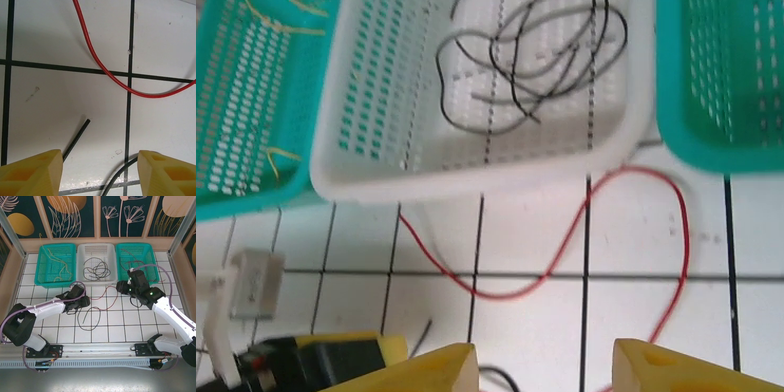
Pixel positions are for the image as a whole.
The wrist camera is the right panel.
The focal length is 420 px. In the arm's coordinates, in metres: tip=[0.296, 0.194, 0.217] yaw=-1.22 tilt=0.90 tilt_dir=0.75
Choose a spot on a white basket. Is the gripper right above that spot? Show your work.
White basket: pixel (471, 179)
Going straight down, the gripper lands at: (686, 357)
Offset right in the picture ~ -0.094 m
Offset up in the picture ~ 0.104 m
Picture right, in the arm's axes = (cos(yaw), sin(yaw)) = (cos(-1.22), sin(-1.22)) = (0.344, -0.939)
Picture up, in the arm's axes = (-sin(yaw), cos(yaw)) = (0.939, 0.344)
Move = offset right * picture right + offset up * picture up = -0.094 * (0.344, -0.939) + 0.104 * (0.939, 0.344) = (0.065, 0.124) m
Goal = tip + move = (0.296, 0.194) + (0.065, 0.124) = (0.361, 0.318) m
Length of the move = sqrt(0.065**2 + 0.124**2) = 0.140 m
Lined up (within 0.02 m)? 0.140 >= 0.02, so no
